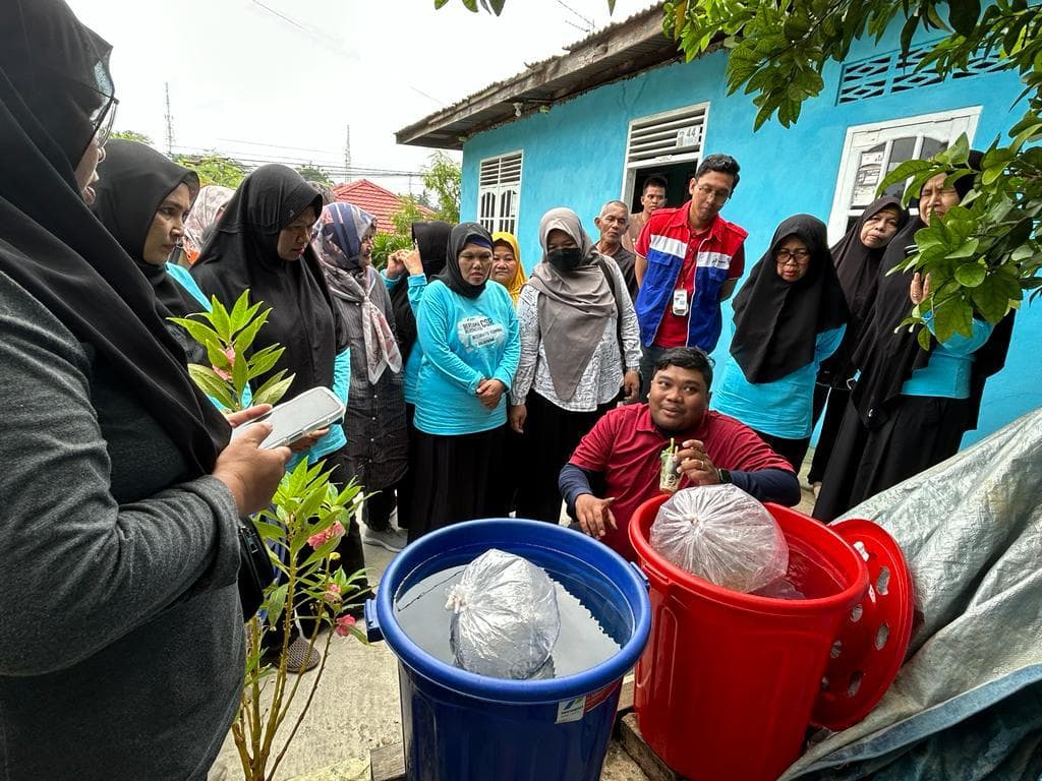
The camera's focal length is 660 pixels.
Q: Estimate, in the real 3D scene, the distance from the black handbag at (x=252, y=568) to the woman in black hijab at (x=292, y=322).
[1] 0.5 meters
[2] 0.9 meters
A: [2]
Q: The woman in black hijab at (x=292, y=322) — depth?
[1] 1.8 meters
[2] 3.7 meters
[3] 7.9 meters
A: [1]
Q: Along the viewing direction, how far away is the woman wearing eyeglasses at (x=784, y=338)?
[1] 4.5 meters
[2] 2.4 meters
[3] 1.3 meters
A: [2]
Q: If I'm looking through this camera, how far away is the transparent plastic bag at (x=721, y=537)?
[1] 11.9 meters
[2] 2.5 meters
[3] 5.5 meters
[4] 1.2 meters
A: [4]
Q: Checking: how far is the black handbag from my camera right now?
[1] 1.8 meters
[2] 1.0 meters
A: [2]
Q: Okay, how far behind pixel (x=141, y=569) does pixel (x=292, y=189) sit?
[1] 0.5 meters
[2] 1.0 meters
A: [2]
